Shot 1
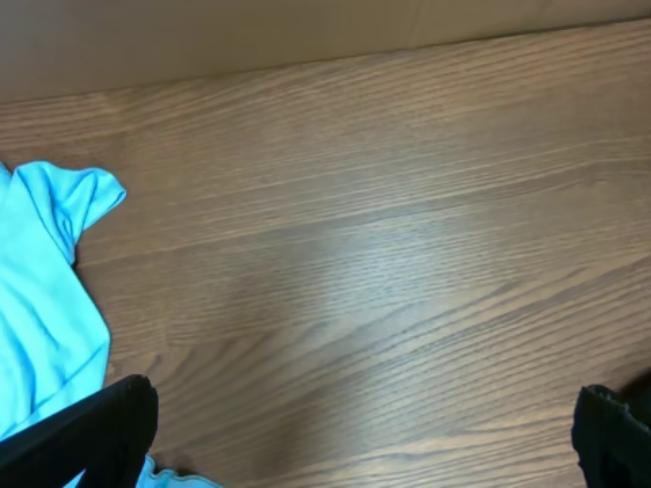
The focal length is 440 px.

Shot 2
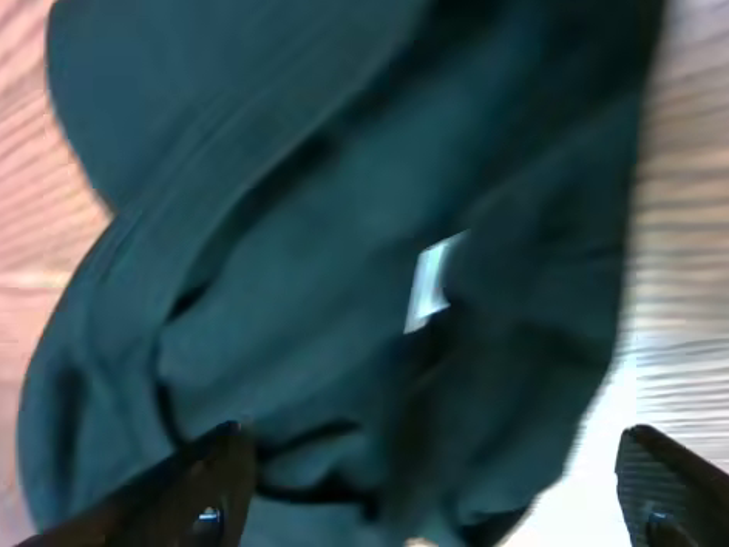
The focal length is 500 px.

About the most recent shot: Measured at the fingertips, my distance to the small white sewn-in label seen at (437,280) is 0.105 m.
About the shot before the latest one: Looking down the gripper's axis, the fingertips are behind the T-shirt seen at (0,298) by 0.228 m.
